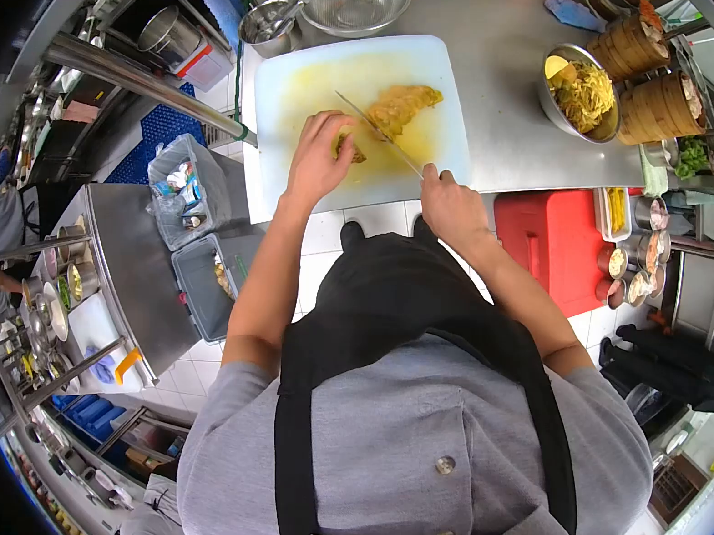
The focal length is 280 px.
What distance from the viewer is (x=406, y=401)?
185 mm

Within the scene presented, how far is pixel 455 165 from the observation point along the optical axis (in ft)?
1.515

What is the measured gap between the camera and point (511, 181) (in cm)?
47.9

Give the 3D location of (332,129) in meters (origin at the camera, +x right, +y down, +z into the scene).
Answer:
(-0.036, -0.186, 0.345)

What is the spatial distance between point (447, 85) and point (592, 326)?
74.55 inches

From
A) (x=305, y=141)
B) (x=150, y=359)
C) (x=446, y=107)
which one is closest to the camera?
(x=305, y=141)

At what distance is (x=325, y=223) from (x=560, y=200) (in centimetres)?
102.6

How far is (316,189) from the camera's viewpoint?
0.373 meters

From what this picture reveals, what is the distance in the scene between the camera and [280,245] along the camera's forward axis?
372 millimetres

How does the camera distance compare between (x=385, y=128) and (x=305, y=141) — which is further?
(x=385, y=128)

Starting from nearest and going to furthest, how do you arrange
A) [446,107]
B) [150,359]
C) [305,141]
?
1. [305,141]
2. [446,107]
3. [150,359]

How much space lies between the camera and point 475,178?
1.597 feet

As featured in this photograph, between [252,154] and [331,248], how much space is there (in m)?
0.901

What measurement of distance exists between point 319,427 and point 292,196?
0.988ft

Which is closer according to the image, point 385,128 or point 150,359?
point 385,128

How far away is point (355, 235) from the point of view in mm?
1344

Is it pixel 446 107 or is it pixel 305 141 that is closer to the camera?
pixel 305 141

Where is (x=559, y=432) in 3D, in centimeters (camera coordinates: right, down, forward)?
(14.4, 12.7, 13.9)

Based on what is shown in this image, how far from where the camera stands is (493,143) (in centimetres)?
46.9

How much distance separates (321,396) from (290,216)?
25.7 cm

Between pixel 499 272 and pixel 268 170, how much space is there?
1.416 feet

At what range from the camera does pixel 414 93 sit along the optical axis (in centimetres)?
42.7

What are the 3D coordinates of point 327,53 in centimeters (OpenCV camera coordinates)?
(-7.0, -40.6, 41.7)
